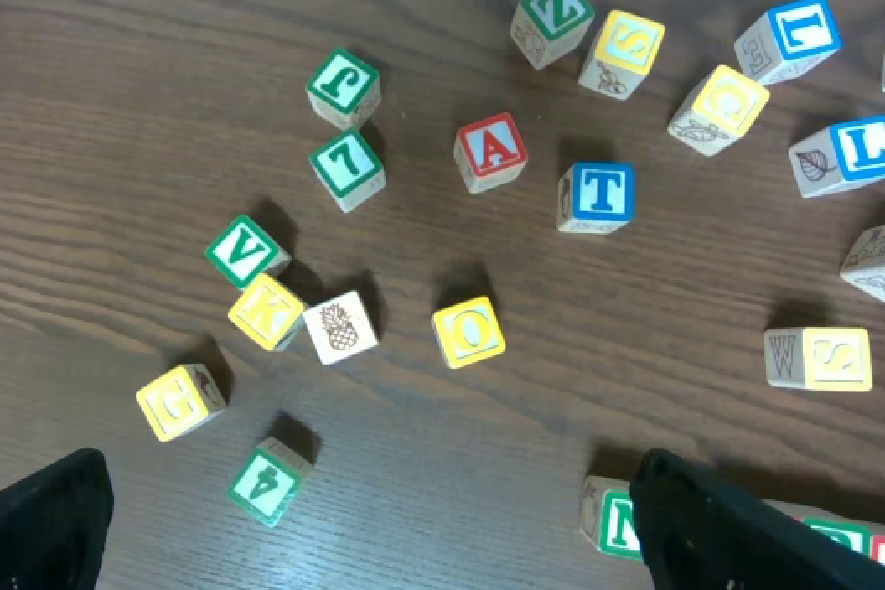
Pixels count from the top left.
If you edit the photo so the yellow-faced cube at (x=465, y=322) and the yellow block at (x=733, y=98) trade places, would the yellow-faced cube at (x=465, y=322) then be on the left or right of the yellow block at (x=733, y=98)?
right
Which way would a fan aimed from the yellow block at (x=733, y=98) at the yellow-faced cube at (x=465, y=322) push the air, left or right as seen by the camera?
left
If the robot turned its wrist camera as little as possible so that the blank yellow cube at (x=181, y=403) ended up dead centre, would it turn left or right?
left
